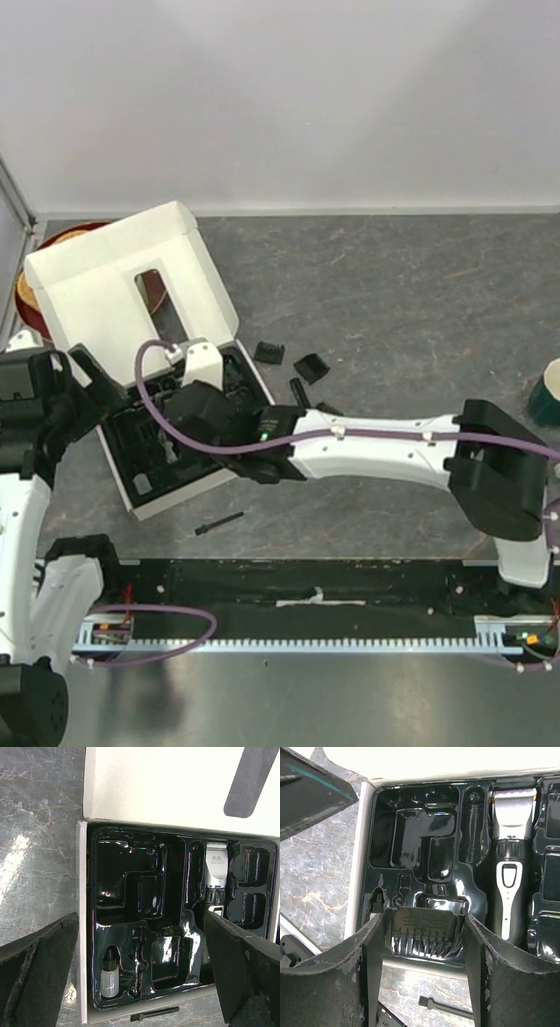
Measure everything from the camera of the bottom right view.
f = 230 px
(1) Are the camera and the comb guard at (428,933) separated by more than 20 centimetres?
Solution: No
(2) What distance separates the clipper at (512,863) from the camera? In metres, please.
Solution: Estimated at 0.216 metres.
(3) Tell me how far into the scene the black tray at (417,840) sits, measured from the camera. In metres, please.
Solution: I'd say 0.296 metres.
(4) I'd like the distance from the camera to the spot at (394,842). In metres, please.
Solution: It's about 0.305 metres away.
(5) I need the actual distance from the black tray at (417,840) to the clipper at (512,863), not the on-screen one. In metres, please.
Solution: Looks like 0.127 metres.
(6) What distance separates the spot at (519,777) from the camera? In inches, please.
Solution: 8.8 inches.
